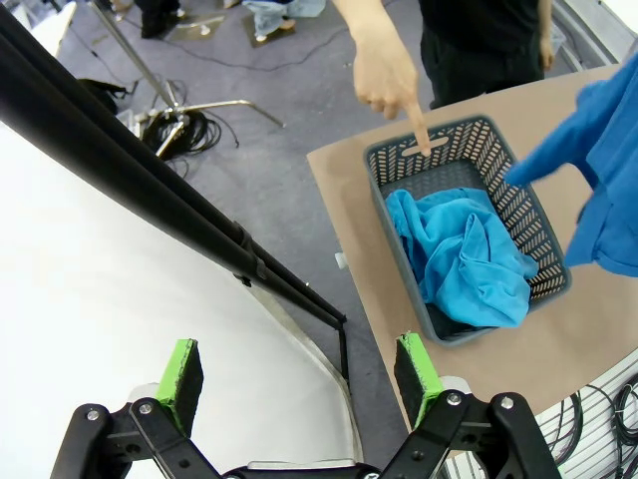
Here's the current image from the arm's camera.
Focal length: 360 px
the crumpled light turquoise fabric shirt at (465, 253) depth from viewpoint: 478 millimeters.
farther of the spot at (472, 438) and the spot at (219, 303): The spot at (219, 303).
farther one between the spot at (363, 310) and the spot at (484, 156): The spot at (363, 310).
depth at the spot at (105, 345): 426 millimeters.
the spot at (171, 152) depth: 1797 millimeters.
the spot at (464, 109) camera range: 661 millimeters.
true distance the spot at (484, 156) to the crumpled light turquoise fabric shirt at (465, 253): 200 millimeters.
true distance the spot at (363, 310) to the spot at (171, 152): 1281 millimeters.
